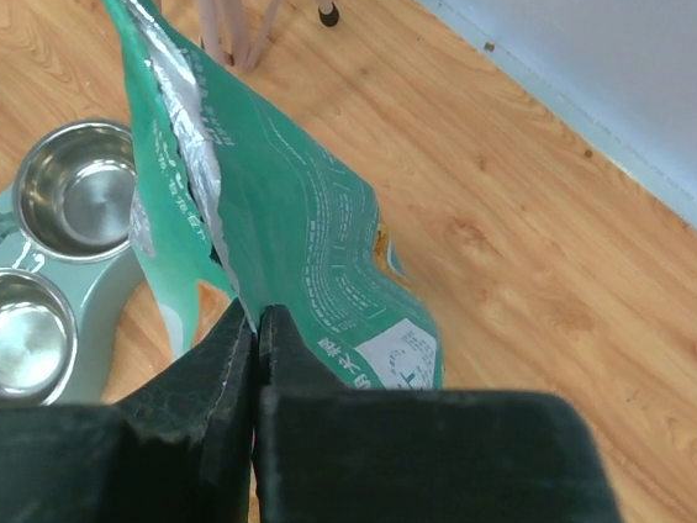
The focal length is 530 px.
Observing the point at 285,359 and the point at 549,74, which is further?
the point at 549,74

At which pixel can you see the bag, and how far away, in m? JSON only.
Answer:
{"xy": [283, 201], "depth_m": 0.162}

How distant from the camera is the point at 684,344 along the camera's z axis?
19.86 inches

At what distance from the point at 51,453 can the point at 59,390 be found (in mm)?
441

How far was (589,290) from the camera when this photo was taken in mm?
508

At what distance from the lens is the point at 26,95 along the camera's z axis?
20.03 inches

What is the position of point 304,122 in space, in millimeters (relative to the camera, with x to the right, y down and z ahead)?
(-45, -138, 523)

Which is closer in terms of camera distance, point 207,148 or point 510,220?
point 207,148

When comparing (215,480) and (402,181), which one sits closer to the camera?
(215,480)

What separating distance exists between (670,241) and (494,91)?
0.21 meters

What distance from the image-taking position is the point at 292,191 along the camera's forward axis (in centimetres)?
16.9

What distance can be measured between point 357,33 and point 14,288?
1.360 feet

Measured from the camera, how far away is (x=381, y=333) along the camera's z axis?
20.6 cm

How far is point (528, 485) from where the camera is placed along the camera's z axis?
0.105ft

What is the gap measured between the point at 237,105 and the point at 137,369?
383 millimetres

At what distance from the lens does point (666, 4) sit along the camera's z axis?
418 mm

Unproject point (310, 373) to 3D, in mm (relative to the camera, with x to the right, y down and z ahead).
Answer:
(-7, 19, 93)

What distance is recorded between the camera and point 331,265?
0.19 metres
